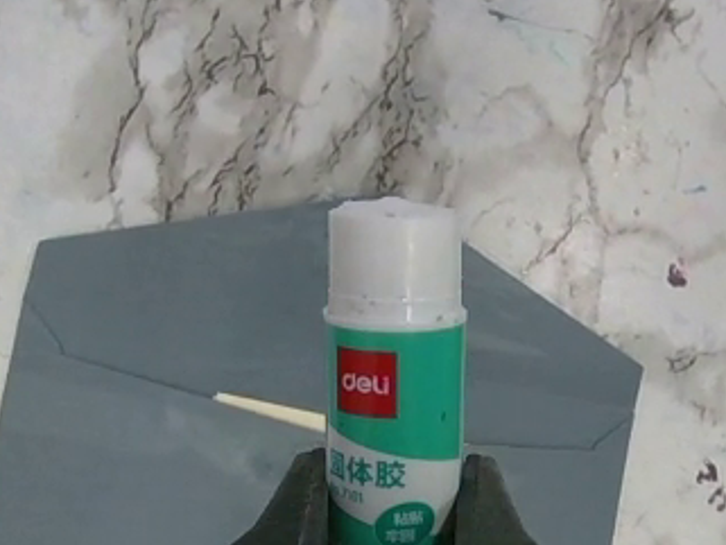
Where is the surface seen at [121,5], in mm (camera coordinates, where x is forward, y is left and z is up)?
(319, 81, 89)

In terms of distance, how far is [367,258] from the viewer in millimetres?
114

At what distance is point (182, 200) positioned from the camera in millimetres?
314

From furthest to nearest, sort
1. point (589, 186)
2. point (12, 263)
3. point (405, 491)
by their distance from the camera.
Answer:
point (589, 186) → point (12, 263) → point (405, 491)

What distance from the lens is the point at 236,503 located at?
30.0cm

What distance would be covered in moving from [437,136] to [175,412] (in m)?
0.137

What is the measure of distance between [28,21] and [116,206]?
0.067 meters

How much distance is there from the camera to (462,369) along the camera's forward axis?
0.120 metres

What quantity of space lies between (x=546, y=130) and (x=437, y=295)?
242mm

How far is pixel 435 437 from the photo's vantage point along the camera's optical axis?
116mm

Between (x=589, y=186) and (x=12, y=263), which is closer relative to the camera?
(x=12, y=263)

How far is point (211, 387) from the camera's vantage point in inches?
11.99

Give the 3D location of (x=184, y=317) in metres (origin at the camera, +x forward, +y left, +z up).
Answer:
(0.307, 0.060, -0.016)

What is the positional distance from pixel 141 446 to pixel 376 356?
0.669ft

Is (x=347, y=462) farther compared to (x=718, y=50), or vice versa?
(x=718, y=50)

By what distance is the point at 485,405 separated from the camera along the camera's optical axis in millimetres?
321

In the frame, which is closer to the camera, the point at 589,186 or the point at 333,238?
the point at 333,238

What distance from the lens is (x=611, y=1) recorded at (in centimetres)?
35.4

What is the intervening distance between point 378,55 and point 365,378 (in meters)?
0.237

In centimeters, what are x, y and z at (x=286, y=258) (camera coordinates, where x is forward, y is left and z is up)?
(31.6, 2.6, 0.4)

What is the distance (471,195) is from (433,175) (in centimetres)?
1.6

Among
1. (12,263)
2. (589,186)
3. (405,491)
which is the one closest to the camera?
(405,491)

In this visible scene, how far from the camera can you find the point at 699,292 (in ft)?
1.133
